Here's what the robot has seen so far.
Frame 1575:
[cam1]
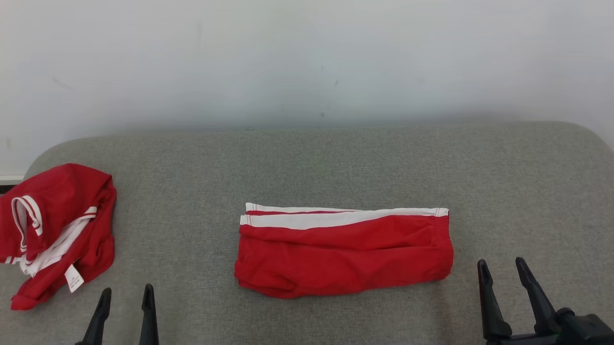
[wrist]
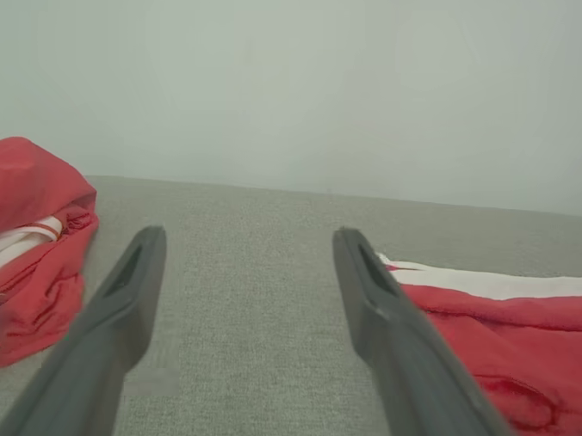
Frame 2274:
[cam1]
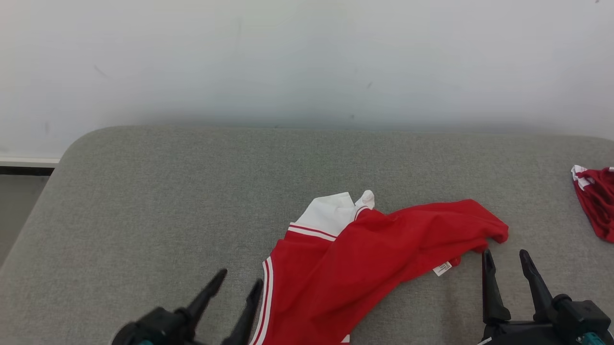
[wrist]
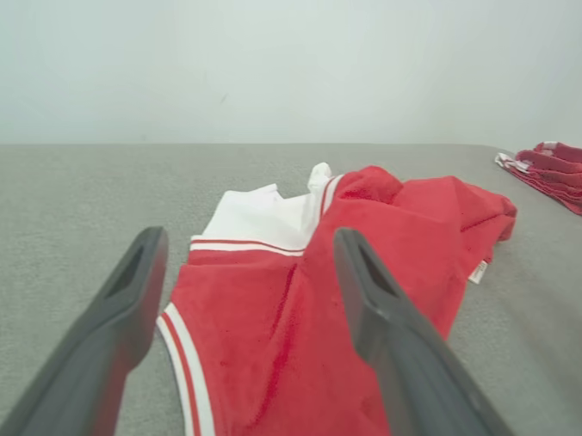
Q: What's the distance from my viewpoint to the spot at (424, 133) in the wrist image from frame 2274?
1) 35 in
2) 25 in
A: 1)
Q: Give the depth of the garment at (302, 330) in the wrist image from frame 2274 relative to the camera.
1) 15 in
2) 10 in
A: 2)
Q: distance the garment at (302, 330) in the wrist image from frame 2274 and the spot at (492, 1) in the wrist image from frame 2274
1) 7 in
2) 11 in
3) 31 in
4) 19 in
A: 3)
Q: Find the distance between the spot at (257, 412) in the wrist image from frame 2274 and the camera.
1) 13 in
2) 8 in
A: 2)
